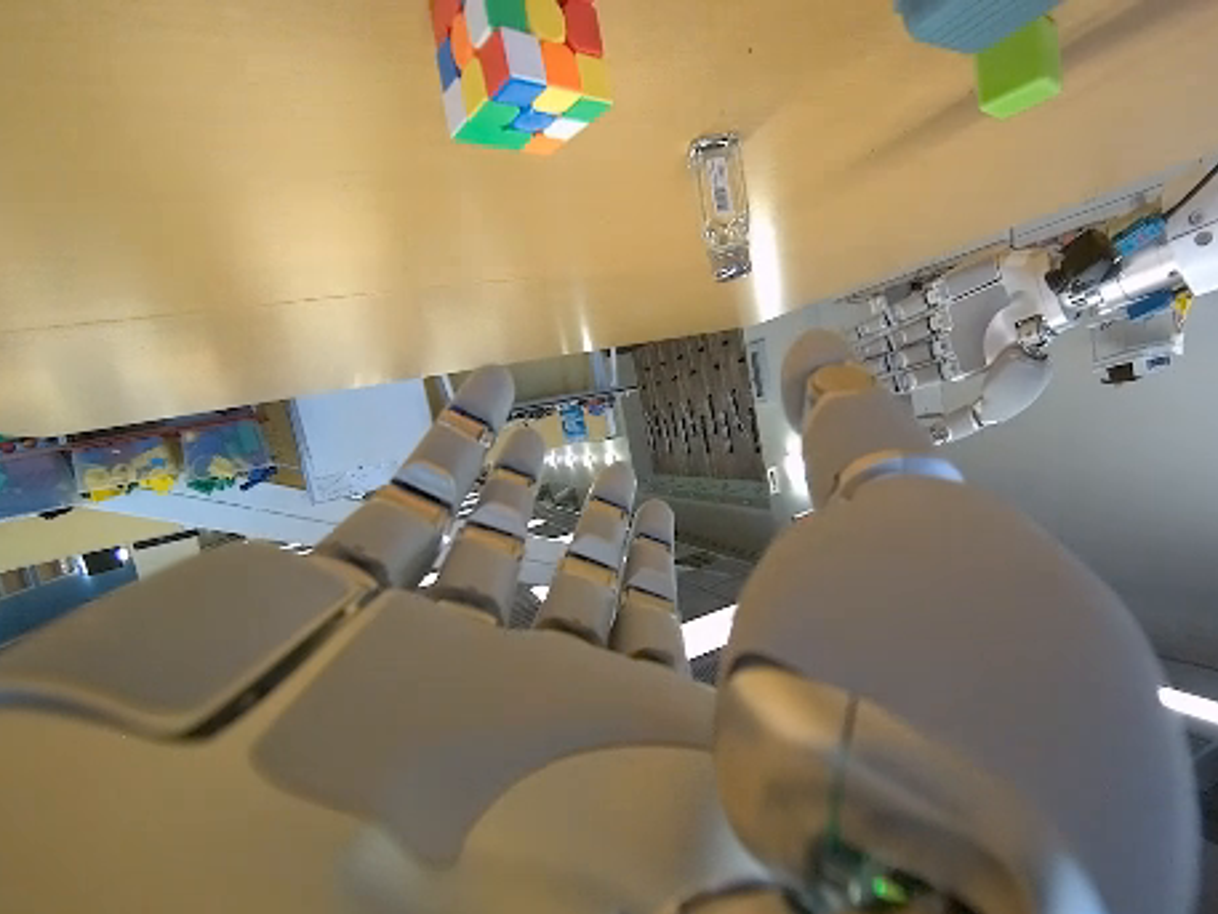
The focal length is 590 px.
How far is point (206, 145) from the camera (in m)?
0.344
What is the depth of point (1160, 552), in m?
3.622
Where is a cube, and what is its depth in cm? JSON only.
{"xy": [523, 75], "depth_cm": 24.2}
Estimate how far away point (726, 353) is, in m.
7.157
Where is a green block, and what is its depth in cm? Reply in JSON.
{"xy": [1022, 62], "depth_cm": 38.1}
